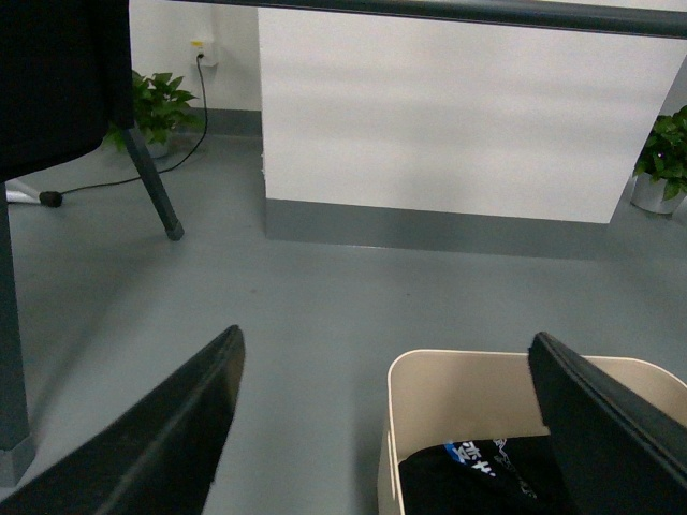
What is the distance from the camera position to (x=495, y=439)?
598 mm

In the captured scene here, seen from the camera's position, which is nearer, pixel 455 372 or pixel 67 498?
pixel 67 498

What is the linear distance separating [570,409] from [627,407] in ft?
0.04

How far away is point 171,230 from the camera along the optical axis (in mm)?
1130

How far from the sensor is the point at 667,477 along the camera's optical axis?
6.3 cm

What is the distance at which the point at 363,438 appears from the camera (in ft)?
2.23

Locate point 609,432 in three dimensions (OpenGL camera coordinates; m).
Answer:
(0.046, -0.029, -0.073)

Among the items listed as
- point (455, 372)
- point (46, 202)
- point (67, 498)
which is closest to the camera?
point (67, 498)

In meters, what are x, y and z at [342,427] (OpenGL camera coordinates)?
(0.000, -0.265, -0.694)

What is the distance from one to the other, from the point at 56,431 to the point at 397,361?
54.8 cm

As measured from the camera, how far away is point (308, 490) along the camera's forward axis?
1.967 ft

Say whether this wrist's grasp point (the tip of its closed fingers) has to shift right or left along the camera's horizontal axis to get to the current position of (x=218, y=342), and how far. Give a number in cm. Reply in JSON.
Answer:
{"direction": "left", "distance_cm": 3.6}

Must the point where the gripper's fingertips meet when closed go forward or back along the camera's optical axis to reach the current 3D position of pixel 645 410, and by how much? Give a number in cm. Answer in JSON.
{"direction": "back", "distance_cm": 3.0}

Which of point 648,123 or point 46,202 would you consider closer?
point 648,123

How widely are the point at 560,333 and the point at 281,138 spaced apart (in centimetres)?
75.4

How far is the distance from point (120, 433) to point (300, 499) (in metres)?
0.60

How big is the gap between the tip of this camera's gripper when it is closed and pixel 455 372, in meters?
0.46

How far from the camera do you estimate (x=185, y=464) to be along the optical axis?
0.07 meters

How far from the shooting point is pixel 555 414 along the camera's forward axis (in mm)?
88

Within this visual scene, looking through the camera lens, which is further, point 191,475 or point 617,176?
point 617,176

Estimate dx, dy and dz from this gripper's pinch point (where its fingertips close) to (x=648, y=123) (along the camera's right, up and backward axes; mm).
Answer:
(672, 331, -844)

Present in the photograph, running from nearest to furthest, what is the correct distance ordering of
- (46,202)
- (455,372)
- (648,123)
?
(455,372) < (648,123) < (46,202)

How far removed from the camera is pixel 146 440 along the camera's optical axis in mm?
64

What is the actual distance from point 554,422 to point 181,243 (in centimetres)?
117.5

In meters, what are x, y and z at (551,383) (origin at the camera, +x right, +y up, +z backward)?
(0.043, -0.025, -0.089)

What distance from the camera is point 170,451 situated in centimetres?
6.6
